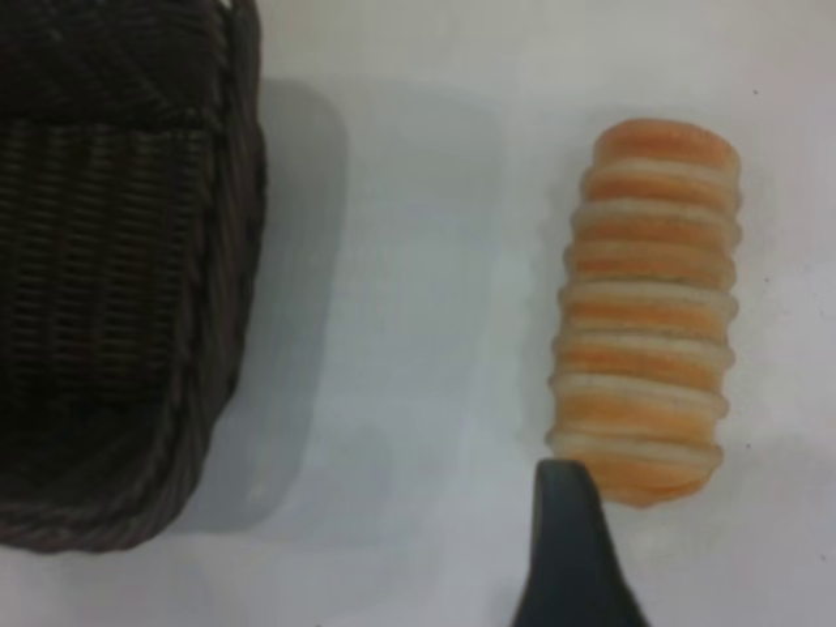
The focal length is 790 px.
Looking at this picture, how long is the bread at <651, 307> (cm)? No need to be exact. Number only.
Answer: 14
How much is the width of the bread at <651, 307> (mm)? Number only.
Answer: 60
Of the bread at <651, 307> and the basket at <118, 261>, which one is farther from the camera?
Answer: basket
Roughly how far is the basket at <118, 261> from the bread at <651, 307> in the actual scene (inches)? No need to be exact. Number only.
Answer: 9
